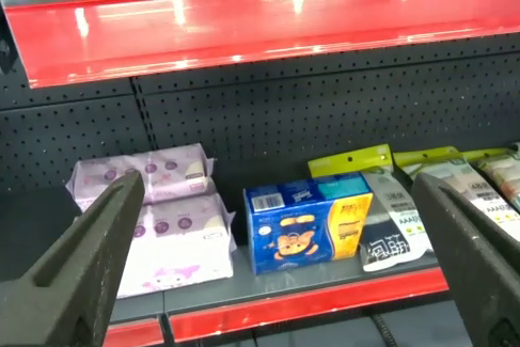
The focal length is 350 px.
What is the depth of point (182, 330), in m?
0.511
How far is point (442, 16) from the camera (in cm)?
21.2
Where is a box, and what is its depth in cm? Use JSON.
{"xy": [308, 214], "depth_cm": 44.9}
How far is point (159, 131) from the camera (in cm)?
64.5
